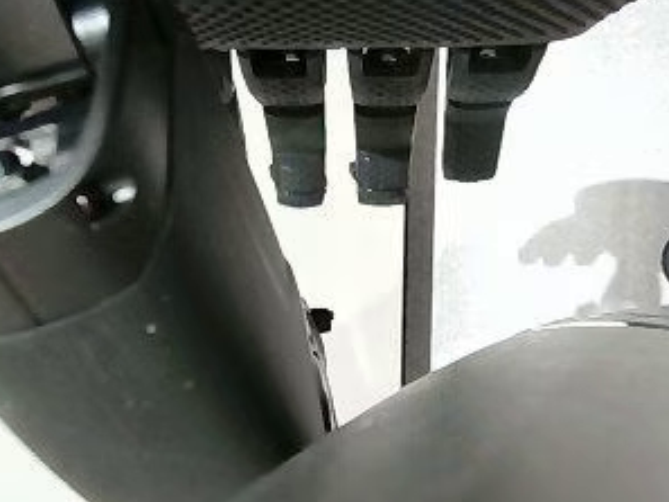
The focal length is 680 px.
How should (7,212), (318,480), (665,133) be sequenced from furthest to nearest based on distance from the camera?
(665,133)
(318,480)
(7,212)

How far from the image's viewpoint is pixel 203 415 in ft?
0.218

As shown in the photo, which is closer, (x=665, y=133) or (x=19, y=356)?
(x=19, y=356)

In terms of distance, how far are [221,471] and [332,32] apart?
53 millimetres

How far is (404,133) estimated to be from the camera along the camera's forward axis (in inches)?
6.54

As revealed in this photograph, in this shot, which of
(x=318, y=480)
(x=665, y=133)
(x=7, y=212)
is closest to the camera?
(x=7, y=212)

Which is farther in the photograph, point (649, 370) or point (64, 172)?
point (649, 370)

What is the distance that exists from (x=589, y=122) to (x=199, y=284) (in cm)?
63.5

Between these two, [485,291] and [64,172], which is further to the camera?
[485,291]

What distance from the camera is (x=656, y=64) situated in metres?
0.613

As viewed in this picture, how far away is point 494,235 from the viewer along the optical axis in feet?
2.214

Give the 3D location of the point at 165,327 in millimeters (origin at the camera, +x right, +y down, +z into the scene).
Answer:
(-15, 7, 59)

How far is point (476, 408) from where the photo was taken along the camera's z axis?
92 mm

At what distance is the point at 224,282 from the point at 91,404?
0.055ft

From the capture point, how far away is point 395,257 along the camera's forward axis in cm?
66.5

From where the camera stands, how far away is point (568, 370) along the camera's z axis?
0.334 feet

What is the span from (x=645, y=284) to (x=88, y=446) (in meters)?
0.621

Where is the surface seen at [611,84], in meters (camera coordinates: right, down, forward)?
(0.244, -0.146, 0.629)

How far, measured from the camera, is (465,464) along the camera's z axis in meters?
0.080

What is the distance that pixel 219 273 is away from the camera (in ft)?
0.201

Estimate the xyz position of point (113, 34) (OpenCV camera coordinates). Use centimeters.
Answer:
(-1.7, -1.6, 5.3)

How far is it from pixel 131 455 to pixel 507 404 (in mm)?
52
